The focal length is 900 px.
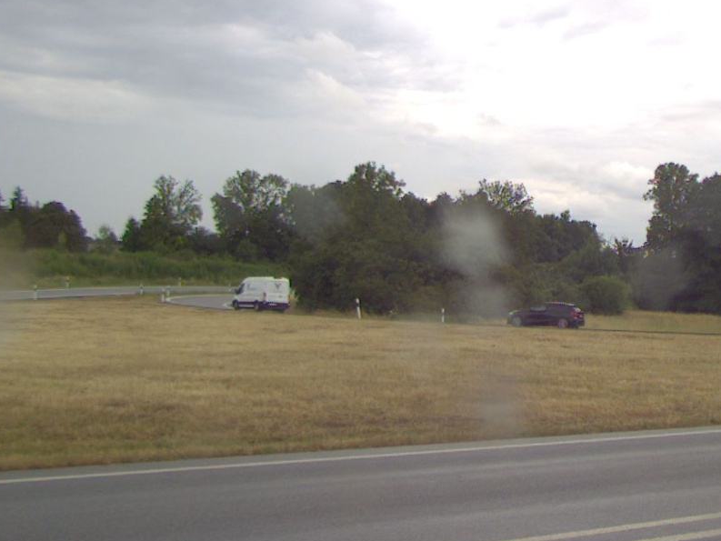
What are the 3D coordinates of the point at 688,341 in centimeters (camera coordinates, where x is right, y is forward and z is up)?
(1090, 2846, -226)

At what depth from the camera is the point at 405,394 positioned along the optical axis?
14.1 meters

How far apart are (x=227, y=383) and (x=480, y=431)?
5.81 metres

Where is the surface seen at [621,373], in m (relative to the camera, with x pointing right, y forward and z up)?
(5.23, 17.40, -1.97)

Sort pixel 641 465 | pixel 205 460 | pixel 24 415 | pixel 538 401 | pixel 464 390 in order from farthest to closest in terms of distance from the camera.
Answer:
pixel 464 390 → pixel 538 401 → pixel 24 415 → pixel 205 460 → pixel 641 465

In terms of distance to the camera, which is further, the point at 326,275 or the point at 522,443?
the point at 326,275

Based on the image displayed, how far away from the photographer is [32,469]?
8.29 metres

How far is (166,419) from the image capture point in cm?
1192

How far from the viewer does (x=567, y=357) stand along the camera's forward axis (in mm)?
21237

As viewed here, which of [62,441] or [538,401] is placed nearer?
[62,441]

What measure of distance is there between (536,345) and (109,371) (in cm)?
1203

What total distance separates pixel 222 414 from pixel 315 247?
6157 centimetres

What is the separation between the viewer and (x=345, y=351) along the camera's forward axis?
23.3 m

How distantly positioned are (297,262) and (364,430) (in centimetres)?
6808

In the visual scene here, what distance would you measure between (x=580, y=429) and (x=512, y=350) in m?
12.8

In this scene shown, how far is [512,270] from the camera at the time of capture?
74.1 metres

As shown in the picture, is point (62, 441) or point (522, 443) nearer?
point (522, 443)

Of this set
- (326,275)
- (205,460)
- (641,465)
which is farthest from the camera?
(326,275)

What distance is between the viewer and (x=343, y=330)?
108 ft

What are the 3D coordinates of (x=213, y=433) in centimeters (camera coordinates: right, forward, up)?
(-168, 1091, -185)

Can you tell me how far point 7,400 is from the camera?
515 inches

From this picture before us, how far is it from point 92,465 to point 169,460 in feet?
2.13

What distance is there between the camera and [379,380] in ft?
51.3
